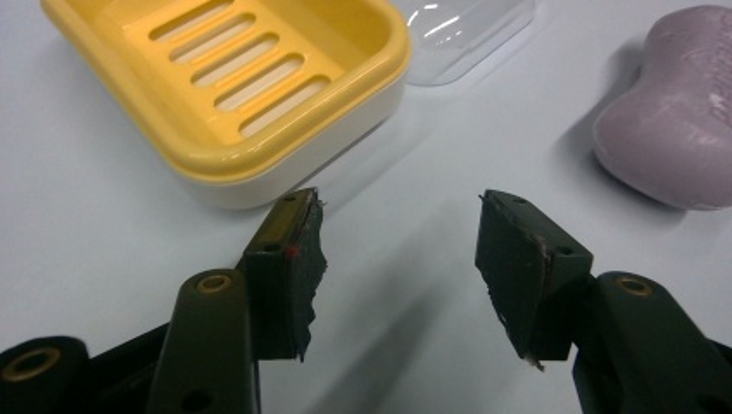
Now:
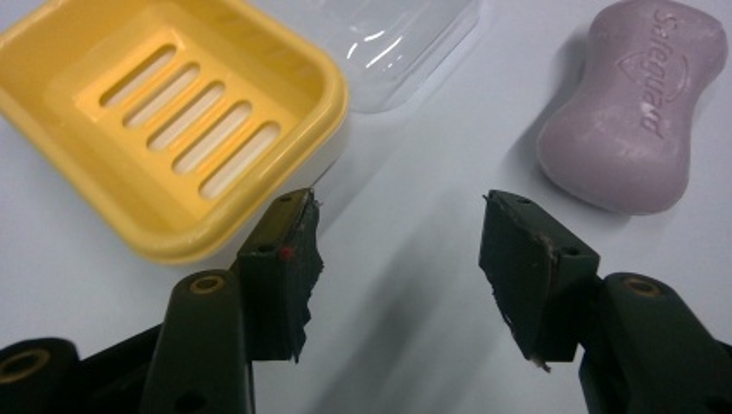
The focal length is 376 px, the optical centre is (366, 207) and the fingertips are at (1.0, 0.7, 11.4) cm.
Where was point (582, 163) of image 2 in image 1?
[645, 144]
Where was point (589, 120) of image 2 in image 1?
[656, 103]
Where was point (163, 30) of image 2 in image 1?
out of view
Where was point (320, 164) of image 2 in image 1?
[365, 122]
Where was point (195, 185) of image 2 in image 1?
[236, 124]
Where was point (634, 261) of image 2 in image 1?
[685, 260]
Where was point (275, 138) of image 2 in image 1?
[322, 89]
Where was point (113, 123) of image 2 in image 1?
[160, 56]
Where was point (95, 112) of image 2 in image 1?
[144, 44]
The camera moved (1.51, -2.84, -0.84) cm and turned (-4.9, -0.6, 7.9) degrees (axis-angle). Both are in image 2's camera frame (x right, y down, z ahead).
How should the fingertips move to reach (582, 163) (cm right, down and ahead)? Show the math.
In image 1: (645, 144)
Lens distortion: small
Without the rotation = (645, 144) rotated by (4.9, 0.6, -7.9) degrees = (644, 70)
Shift in y = 70 − 163 = -93 px
Pixels from centre = 70 − 207 = -137 px
Depth = (focal length × move down − pixels from centre × move ahead) ÷ shift = (376 × (-2.84) − (-137) × (-0.84)) ÷ (-93) = (-1067.84 − 115.08) ÷ (-93) = -1182.92 ÷ (-93) = 12.7 cm
Right of the camera = (x − centre x) × depth ÷ focal length = (582 − 366) × 12.7 ÷ 376 = 7.3 cm
Down from the camera = (y − centre y) × depth ÷ focal length = (163 − 207) × 12.7 ÷ 376 = -1.5 cm
From the fingertips = (right, down, depth) − fingertips = (7.3, -1.5, 12.7) − (1.0, 0.7, 11.4) = (6.3, -2.2, 1.3) cm
Would closing now pinch that exact spot? no
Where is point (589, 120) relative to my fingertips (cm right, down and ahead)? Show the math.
In image 1: (656, 103)
Lens distortion: small
Without the rotation = (656, 103) rotated by (4.9, 0.6, -7.9) degrees = (652, 25)
Shift in y = 25 − 120 = -95 px
Pixels from centre = 25 − 207 = -182 px
Depth = (focal length × move down − pixels from centre × move ahead) ÷ shift = (376 × (-2.84) − (-182) × (-0.84)) ÷ (-95) = (-1067.84 − 152.88) ÷ (-95) = -1220.72 ÷ (-95) = 12.8 cm
Right of the camera = (x − centre x) × depth ÷ focal length = (589 − 366) × 12.8 ÷ 376 = 7.6 cm
Down from the camera = (y − centre y) × depth ÷ focal length = (120 − 207) × 12.8 ÷ 376 = -3.0 cm
From the fingertips = (right, down, depth) − fingertips = (7.6, -3.0, 12.8) − (1.0, 0.7, 11.4) = (6.6, -3.7, 1.4) cm
Would closing now pinch that exact spot? no
